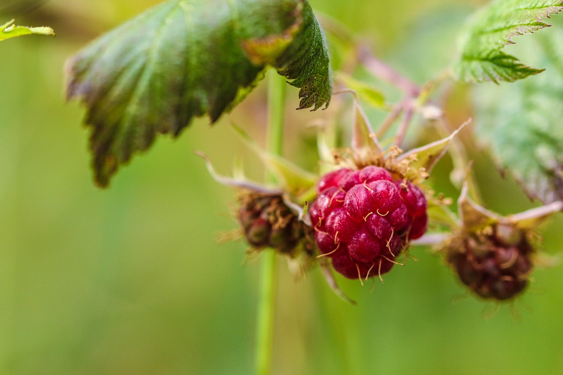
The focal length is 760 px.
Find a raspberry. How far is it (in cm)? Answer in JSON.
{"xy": [366, 220], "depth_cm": 9.2}
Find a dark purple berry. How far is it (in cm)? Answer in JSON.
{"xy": [492, 260], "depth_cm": 11.1}
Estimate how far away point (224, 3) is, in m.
0.086
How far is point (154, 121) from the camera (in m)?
0.089
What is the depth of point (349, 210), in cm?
9.2
